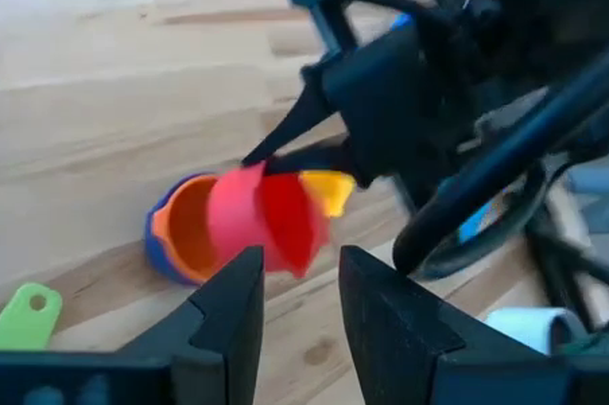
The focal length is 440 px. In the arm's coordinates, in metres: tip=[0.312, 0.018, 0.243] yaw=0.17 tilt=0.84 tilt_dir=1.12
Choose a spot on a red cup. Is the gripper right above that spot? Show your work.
Red cup: pixel (267, 209)
Where the gripper would land: (92, 307)
Gap right in the image ≈ 0.077 m
Gap up in the image ≈ 0.059 m
Image right, in the arm's axes = (cos(yaw), sin(yaw)) = (cos(0.17), sin(0.17)) = (0.986, 0.169)
Image up, in the arm's axes = (-sin(yaw), cos(yaw)) = (-0.169, 0.986)
Move = gap right × image right + gap up × image up = 0.077 × (0.986, 0.169) + 0.059 × (-0.169, 0.986) = (0.066, 0.071) m
Goal = tip + move = (0.312, 0.018) + (0.066, 0.071) = (0.378, 0.089) m
Length of the move = √(0.066² + 0.071²) = 0.097 m
Lined up (within 0.02 m)? 0.097 ≥ 0.02, so no
